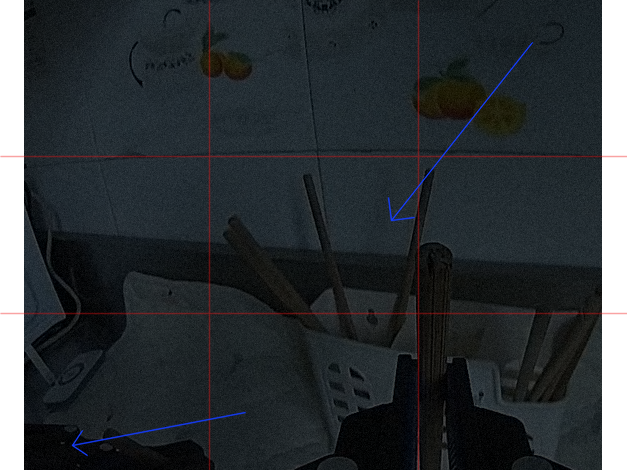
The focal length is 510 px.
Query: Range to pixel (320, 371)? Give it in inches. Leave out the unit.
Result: 14.8
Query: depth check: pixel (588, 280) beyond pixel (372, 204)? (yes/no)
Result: no
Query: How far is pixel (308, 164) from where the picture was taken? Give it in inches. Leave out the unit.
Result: 19.9
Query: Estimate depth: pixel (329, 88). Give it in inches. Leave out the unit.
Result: 18.1
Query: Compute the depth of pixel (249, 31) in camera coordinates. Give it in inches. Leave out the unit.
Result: 18.5
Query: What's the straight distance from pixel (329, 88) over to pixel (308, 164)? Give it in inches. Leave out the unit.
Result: 3.2
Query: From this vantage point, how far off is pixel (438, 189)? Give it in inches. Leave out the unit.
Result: 18.0
